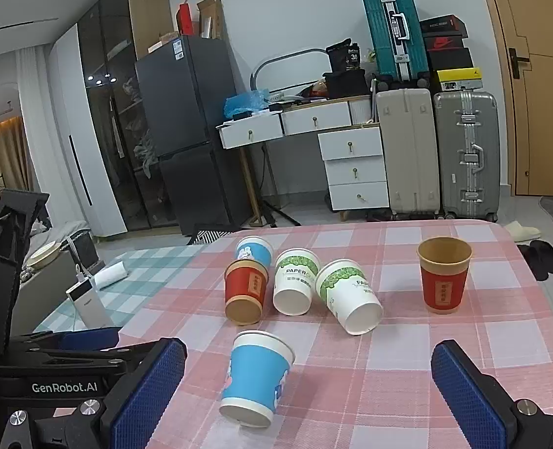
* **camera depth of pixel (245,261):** 0.478 m
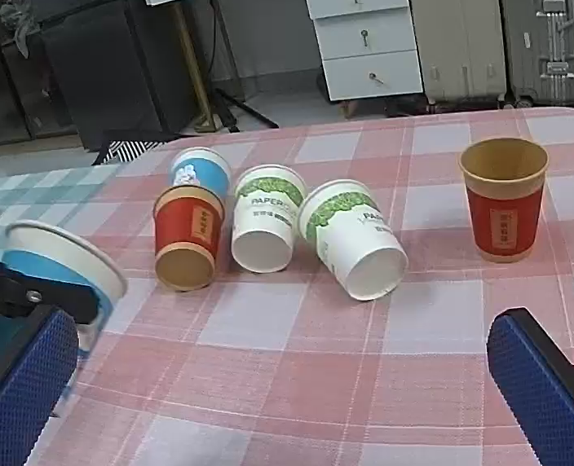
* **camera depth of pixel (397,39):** 1.688 m
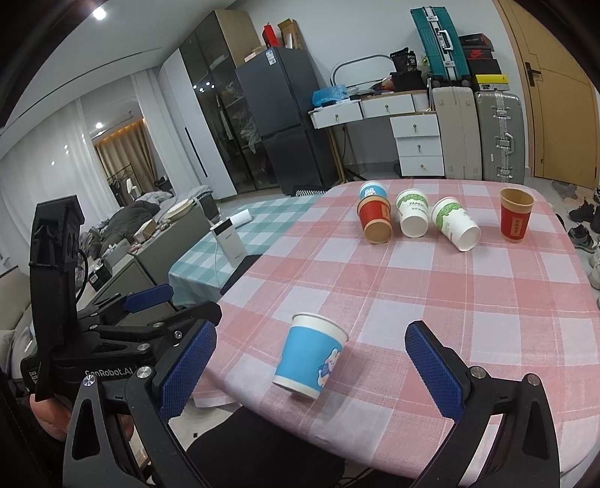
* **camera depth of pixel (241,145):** 2.455 m
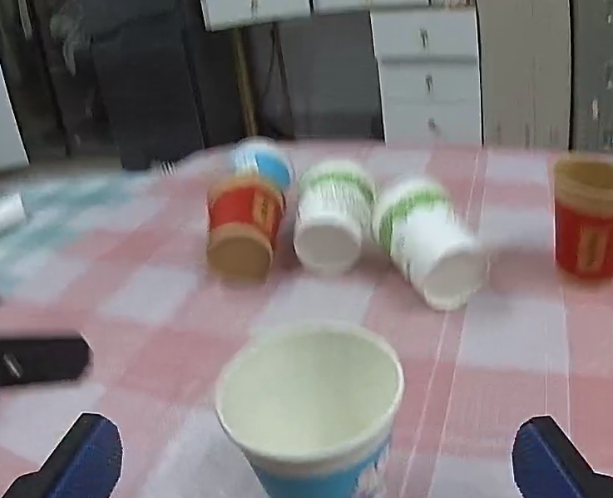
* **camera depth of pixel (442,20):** 1.580 m
